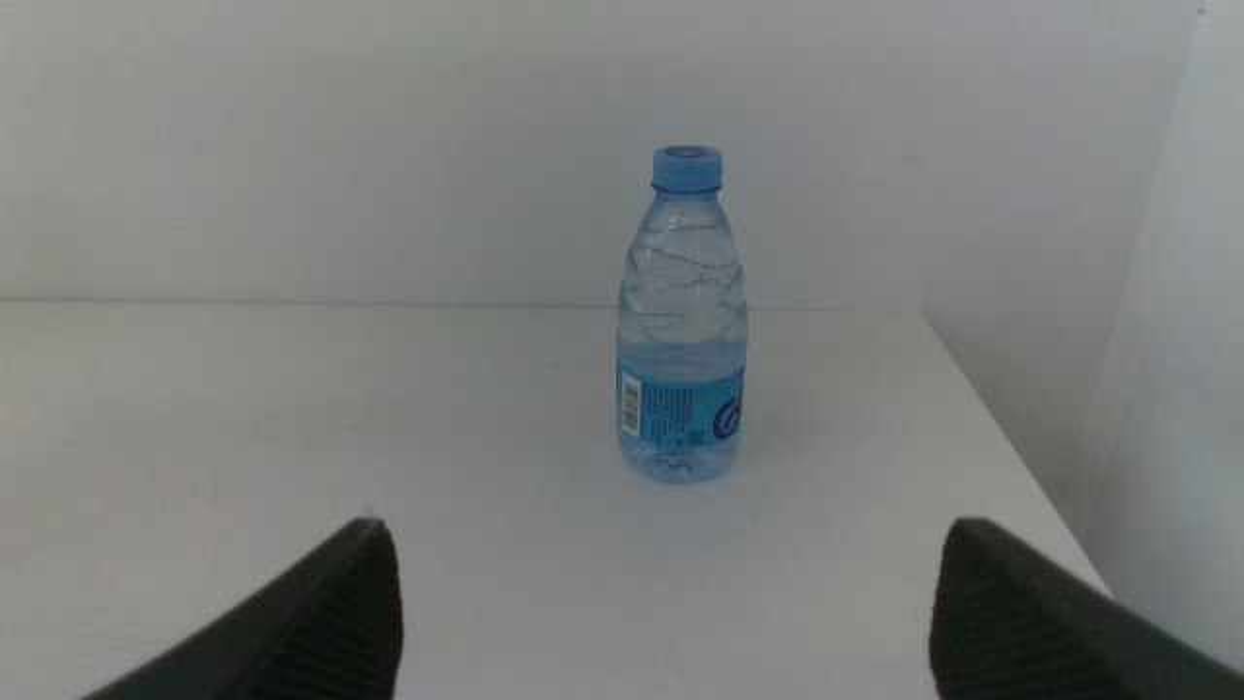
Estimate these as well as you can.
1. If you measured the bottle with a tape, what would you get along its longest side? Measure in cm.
16.5
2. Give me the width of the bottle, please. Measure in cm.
6.2
